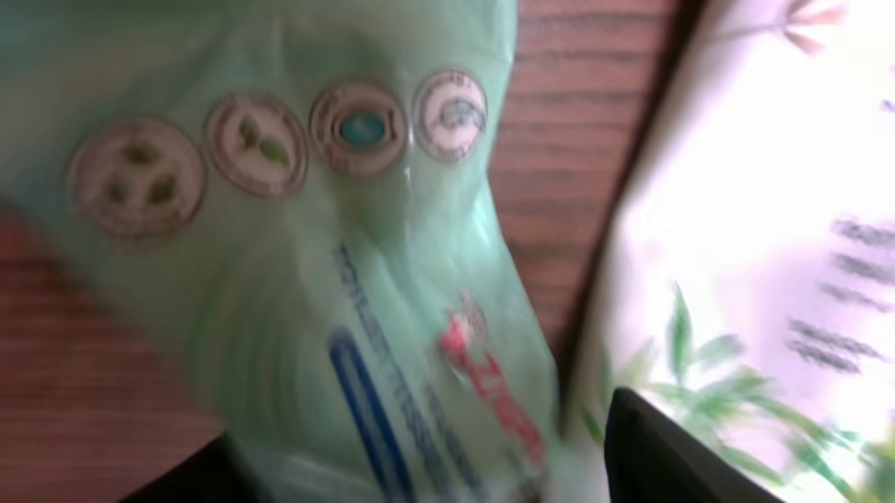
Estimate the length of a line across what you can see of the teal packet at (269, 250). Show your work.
Real size ≈ 9.4 cm
Edge pixels: (59, 250), (506, 250)
Apparent size = 506 − 59 = 447 px
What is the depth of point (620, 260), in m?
0.100
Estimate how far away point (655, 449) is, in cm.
6.7
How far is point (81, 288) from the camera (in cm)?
9.7
